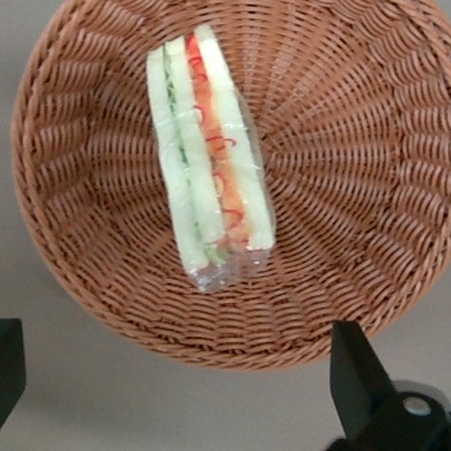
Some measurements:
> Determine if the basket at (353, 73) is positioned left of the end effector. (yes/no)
no
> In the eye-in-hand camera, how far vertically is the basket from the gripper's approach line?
8 cm up
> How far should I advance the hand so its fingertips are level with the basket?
20 cm
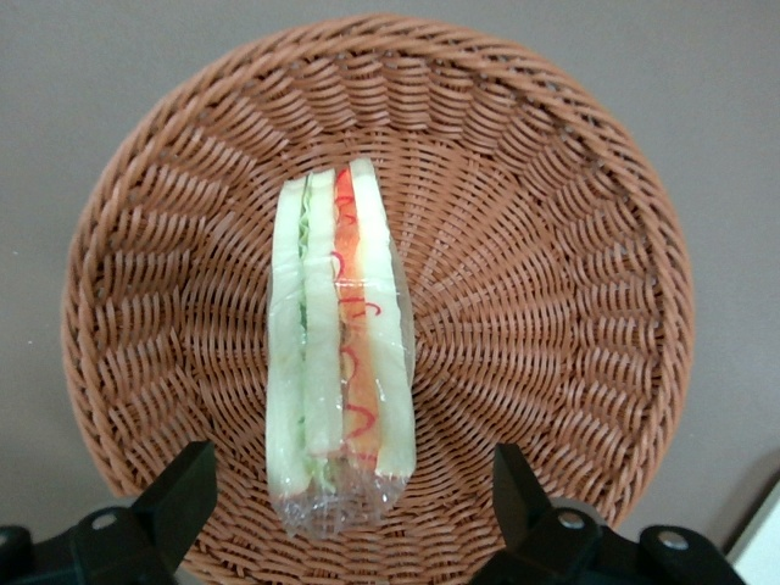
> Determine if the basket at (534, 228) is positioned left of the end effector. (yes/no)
no
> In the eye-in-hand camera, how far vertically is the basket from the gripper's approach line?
7 cm up
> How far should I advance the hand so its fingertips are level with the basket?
10 cm
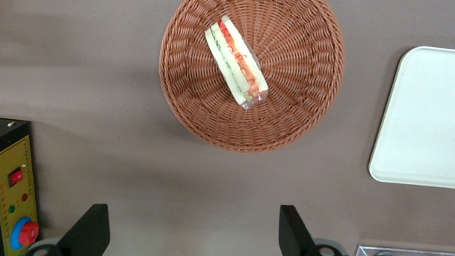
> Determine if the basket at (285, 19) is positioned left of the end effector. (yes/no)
no
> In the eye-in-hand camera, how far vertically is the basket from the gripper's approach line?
16 cm up
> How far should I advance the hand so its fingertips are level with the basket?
34 cm
